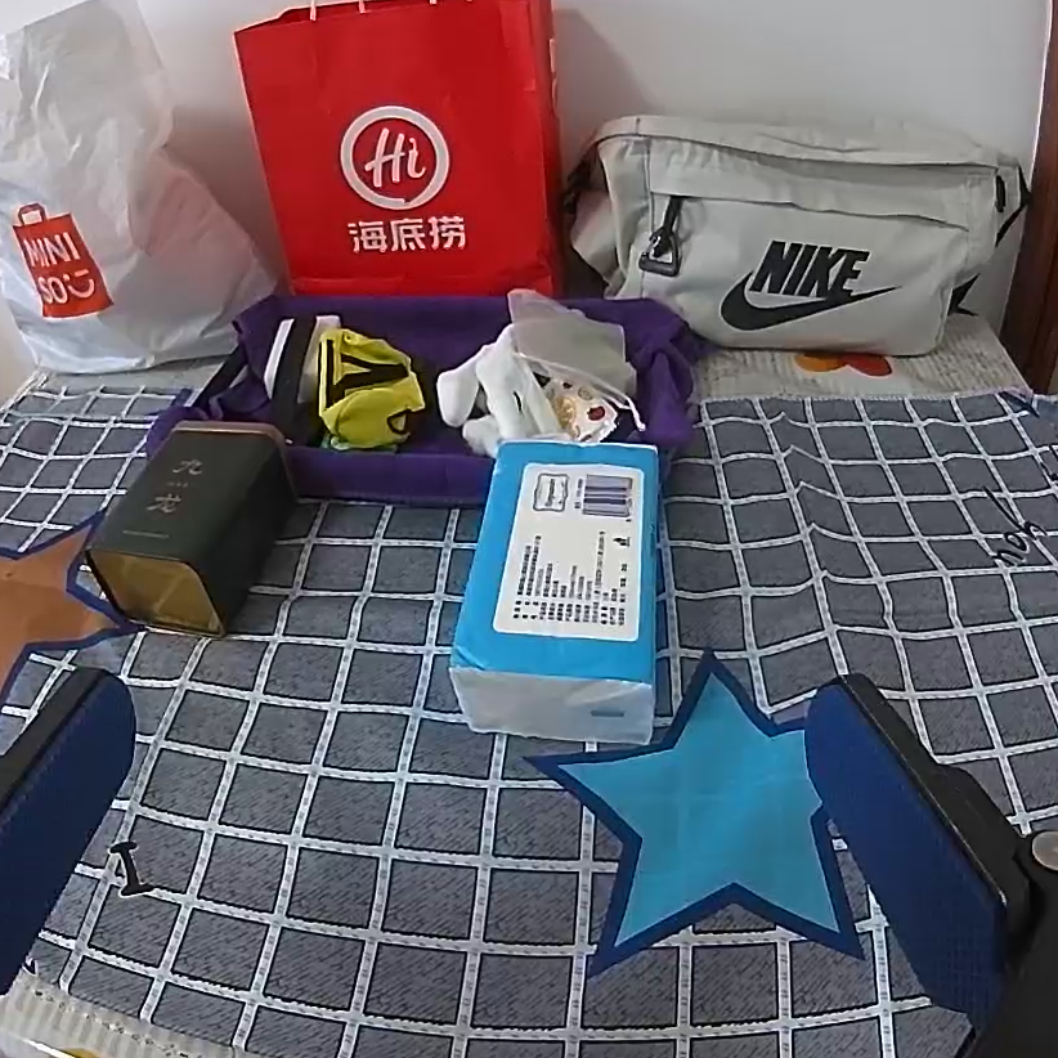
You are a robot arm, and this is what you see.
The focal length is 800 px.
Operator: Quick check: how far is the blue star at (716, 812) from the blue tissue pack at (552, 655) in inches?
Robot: 4.1 inches
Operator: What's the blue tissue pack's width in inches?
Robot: 3.4 inches
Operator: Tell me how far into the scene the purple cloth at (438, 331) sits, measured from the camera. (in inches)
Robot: 25.3 inches
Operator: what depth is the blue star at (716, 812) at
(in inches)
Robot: 12.3 inches
